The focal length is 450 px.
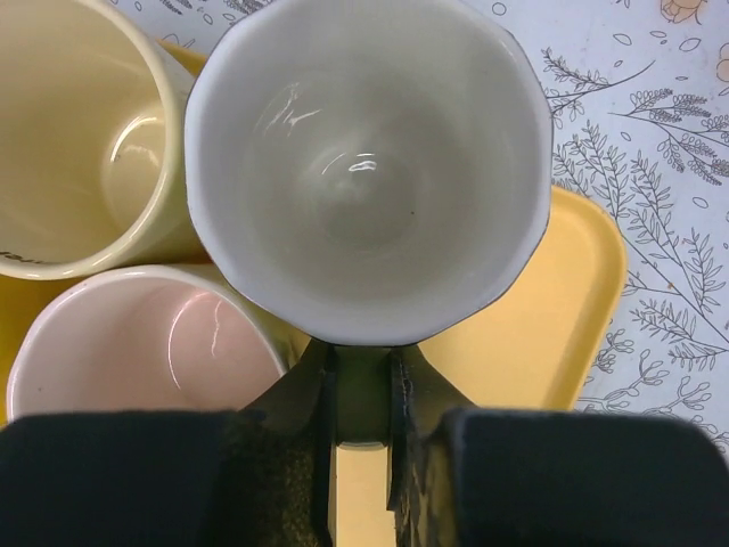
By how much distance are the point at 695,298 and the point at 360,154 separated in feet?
0.605

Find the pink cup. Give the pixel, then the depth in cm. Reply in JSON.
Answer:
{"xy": [148, 342], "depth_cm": 18.9}

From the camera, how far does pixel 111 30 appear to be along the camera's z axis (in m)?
0.126

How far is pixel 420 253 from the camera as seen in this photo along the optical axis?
12.0 cm

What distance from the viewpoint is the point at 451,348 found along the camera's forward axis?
0.701 feet

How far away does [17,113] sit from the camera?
0.487 ft

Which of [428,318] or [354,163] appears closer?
[428,318]

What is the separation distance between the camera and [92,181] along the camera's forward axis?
0.197 meters

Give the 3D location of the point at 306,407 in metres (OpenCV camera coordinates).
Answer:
(-0.011, 0.023, 0.080)

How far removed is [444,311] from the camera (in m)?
0.097

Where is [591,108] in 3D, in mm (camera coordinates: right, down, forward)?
(105, -80, 207)

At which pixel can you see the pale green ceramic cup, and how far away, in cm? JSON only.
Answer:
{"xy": [365, 171], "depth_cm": 13.0}

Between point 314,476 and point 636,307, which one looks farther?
point 636,307

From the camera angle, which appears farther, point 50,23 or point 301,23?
point 50,23

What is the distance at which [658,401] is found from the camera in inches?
8.46

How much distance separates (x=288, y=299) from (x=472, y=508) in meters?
0.069

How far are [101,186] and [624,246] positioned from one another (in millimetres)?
246

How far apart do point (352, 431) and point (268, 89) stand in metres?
0.085

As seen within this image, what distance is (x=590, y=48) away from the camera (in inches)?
8.09

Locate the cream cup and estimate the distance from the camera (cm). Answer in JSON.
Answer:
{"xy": [68, 137], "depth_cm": 17.8}
